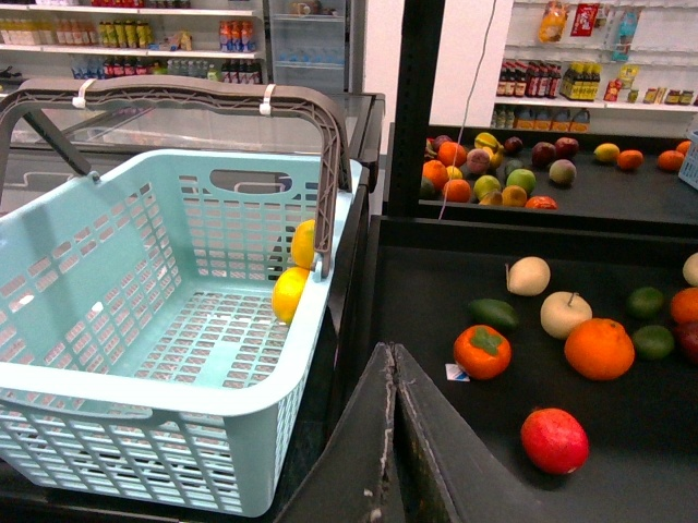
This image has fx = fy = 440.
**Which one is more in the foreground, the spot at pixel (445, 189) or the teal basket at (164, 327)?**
Looks like the teal basket at (164, 327).

